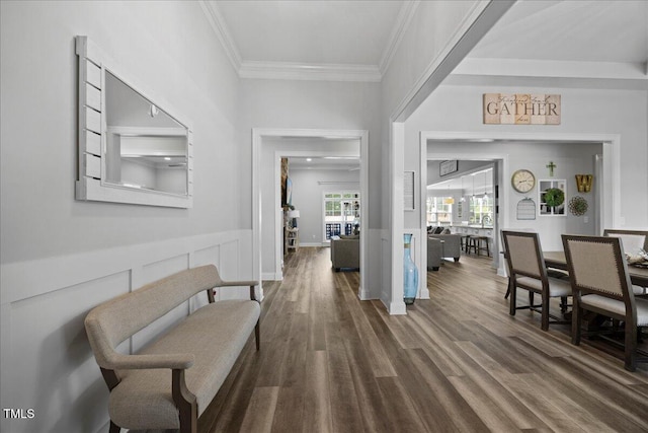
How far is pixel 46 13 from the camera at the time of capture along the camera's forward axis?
1.13 metres

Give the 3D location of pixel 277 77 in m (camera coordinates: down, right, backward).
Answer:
(-1.82, -0.60, -3.95)

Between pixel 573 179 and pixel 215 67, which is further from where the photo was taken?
pixel 573 179

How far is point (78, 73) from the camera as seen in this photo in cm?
128

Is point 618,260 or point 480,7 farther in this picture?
point 618,260

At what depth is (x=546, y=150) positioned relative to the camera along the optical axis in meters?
6.04

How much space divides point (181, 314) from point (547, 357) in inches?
114

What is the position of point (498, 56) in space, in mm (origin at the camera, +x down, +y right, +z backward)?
(-1839, 2008, -3465)

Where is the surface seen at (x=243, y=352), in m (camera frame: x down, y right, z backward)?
(1.13, -0.67, -2.52)

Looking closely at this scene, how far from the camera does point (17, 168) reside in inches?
40.2

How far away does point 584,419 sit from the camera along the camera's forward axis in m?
1.68

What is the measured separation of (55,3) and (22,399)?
1.46 m

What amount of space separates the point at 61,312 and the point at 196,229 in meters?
1.37

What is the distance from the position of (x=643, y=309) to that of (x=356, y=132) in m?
3.20

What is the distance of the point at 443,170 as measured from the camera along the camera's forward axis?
9281 mm

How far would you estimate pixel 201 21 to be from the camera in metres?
2.67

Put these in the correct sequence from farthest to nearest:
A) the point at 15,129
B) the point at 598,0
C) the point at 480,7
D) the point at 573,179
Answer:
the point at 573,179, the point at 598,0, the point at 480,7, the point at 15,129

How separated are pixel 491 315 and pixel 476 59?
9.65 feet

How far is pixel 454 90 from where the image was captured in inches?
168

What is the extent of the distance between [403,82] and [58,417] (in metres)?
3.38

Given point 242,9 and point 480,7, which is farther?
point 242,9

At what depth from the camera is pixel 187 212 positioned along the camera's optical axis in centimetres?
235

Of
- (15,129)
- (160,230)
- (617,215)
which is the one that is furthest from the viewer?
(617,215)
